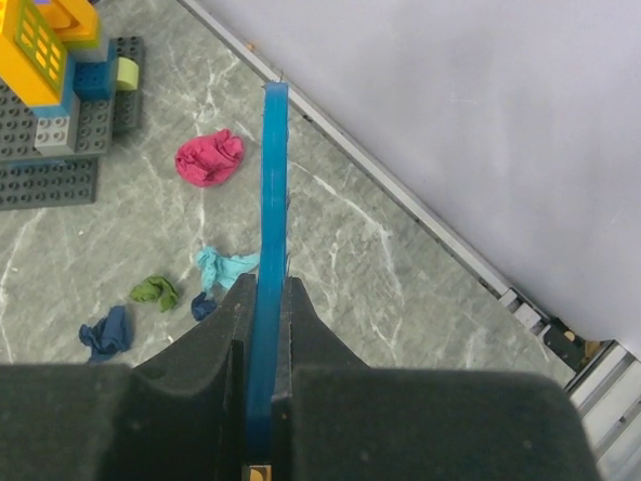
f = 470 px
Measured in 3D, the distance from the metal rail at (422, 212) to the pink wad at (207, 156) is 0.23 m.
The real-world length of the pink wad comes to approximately 0.07 m.
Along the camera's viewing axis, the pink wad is 0.49 m out.
